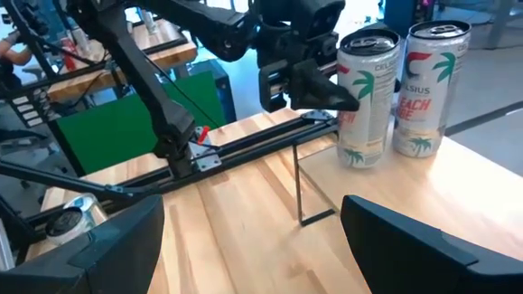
Prompt: To blur out the dark lid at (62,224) for privacy, which half of the image should I blur, left or right?
Response: left

Prompt: Seen through the back of a slide of this image, which side holds the dark lid, left or right?
Response: right

